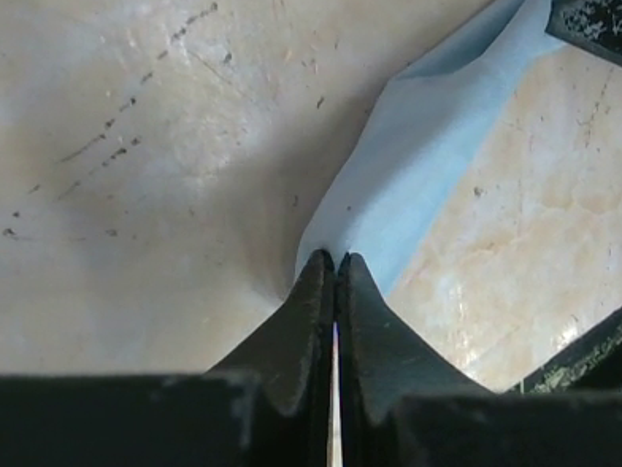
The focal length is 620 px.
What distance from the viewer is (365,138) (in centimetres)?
16.7

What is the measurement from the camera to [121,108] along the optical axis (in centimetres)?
13.6

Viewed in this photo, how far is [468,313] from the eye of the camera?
0.216 m

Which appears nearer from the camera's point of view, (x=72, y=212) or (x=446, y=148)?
(x=72, y=212)

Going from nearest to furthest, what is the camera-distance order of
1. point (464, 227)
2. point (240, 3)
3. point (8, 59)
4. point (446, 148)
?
1. point (8, 59)
2. point (240, 3)
3. point (446, 148)
4. point (464, 227)

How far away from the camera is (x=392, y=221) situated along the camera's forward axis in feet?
0.525

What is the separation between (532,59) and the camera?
19.0 cm

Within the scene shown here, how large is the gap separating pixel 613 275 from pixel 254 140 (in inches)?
7.29

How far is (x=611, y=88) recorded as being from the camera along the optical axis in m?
0.230

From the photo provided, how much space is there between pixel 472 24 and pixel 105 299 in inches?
5.02

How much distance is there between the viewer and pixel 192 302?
158mm

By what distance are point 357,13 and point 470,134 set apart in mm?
46

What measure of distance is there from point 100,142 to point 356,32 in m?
0.072

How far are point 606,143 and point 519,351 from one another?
88 millimetres

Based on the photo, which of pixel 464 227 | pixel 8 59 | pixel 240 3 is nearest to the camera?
pixel 8 59

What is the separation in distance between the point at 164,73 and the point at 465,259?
119 mm

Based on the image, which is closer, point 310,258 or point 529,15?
point 310,258

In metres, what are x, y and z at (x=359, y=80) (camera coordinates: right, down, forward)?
(0.013, -0.042, 0.167)

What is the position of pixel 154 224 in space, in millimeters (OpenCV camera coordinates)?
(-37, -2, 147)

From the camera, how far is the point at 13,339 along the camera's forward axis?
137 mm

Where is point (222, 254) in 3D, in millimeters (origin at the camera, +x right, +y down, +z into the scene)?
(-22, 5, 159)

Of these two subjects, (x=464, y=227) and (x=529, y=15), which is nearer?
(x=529, y=15)

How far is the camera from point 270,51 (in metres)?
0.151
